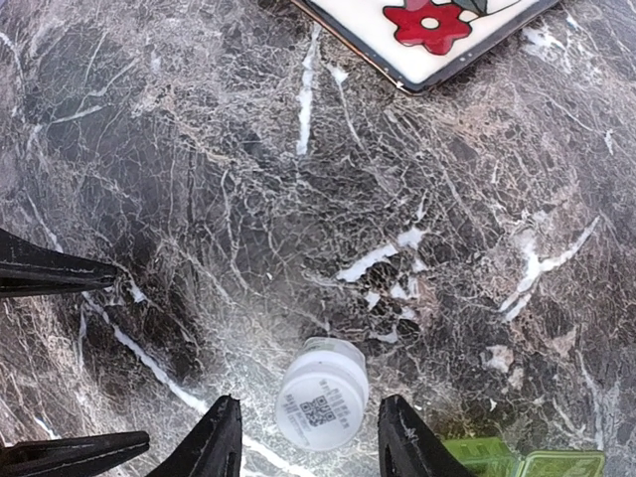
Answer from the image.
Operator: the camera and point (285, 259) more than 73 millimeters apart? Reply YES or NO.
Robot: YES
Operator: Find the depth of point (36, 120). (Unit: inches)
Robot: Looks like 6.6 inches.
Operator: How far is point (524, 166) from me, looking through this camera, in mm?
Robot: 128 millimeters from the camera.
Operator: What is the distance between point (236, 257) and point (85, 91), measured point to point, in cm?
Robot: Around 14.2 centimeters.
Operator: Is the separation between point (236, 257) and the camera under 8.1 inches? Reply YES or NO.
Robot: YES
